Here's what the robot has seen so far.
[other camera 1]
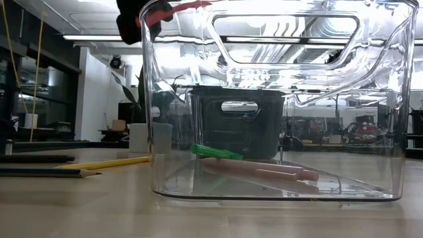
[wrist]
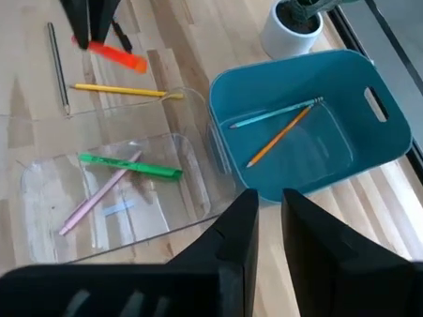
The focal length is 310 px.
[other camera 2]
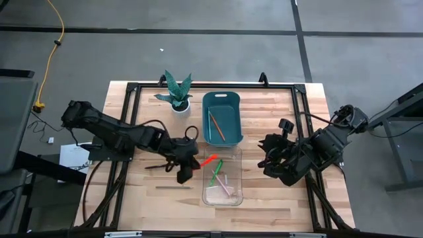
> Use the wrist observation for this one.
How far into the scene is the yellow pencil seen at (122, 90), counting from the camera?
47.6 cm
